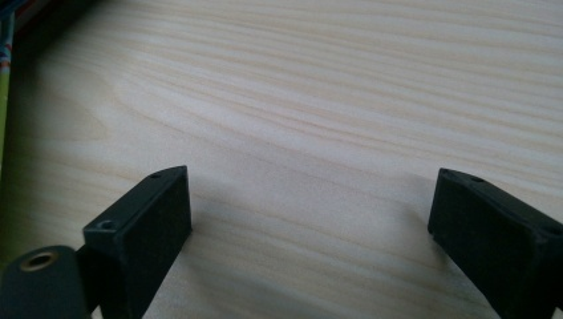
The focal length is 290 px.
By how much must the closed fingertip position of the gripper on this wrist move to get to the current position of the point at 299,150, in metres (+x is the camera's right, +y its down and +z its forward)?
(-0.002, -0.010, 0.002)

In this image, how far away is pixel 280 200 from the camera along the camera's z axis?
10.3 centimetres

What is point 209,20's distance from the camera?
154 mm

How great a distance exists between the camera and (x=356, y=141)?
0.116 metres

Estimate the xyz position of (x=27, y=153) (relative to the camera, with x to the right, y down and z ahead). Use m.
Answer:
(-0.101, -0.002, 0.114)

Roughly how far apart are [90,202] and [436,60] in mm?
161

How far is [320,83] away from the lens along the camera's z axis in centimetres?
13.2

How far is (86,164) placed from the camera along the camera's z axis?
112mm

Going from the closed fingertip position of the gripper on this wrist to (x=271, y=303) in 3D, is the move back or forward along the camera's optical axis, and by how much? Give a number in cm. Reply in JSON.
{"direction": "back", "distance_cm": 2.6}

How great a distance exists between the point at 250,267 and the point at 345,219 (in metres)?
0.036

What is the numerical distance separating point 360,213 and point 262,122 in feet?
0.175

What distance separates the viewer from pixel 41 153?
0.374 ft

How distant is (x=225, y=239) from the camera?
96mm

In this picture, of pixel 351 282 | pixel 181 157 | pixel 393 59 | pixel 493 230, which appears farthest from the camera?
pixel 393 59

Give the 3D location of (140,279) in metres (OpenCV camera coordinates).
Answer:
(-0.030, 0.026, 0.061)

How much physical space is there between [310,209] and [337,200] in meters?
0.011

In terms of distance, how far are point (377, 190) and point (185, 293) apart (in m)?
0.073

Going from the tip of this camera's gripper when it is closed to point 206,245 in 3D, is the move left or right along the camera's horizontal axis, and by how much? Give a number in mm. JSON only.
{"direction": "left", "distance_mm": 33}

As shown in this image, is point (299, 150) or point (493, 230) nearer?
point (493, 230)

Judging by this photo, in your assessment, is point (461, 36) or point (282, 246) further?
point (461, 36)

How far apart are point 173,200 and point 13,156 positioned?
0.287ft

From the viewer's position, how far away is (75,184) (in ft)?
0.352

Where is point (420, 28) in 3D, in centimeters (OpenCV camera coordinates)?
(7.3, -6.9, 15.0)

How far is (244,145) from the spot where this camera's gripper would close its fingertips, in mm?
26

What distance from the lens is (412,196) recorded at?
0.104 meters

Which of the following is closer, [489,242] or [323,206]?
[489,242]

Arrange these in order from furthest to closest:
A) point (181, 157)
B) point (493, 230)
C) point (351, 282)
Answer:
point (181, 157) > point (351, 282) > point (493, 230)
